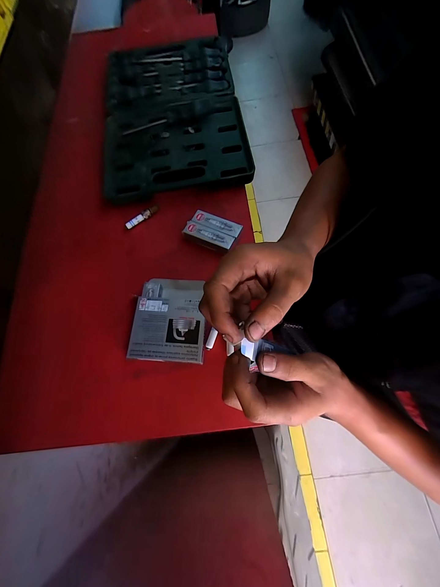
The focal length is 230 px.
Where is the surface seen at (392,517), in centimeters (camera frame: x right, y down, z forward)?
(85.9, 111.4, 115.5)

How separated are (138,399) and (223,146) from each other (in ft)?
1.503

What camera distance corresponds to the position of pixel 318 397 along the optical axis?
210mm

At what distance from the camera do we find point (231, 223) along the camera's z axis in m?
0.377

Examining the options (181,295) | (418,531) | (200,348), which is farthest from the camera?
(418,531)

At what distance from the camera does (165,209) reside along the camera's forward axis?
0.416 metres

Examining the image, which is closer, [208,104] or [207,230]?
[207,230]

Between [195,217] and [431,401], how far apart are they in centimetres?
37.6

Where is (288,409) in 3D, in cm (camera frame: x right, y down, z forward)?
(5.8, 9.7, 19.6)

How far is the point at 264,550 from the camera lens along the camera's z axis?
397 mm

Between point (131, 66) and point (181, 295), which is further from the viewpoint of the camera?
point (131, 66)

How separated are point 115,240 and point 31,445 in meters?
0.313

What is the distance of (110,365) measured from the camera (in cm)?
33.8

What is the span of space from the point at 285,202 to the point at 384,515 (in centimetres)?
196.7

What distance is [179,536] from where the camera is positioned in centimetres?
48.3

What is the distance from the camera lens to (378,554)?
1104mm

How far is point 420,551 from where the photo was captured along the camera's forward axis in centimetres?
109.6

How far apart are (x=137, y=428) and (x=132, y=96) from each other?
0.617 meters

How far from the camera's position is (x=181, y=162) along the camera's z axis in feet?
1.410

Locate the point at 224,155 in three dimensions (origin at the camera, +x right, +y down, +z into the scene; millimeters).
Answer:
(8, -258, 435)

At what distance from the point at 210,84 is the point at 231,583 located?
880 millimetres

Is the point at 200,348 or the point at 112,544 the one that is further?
the point at 112,544

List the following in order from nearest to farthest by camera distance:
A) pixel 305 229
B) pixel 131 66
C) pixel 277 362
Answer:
pixel 277 362, pixel 305 229, pixel 131 66
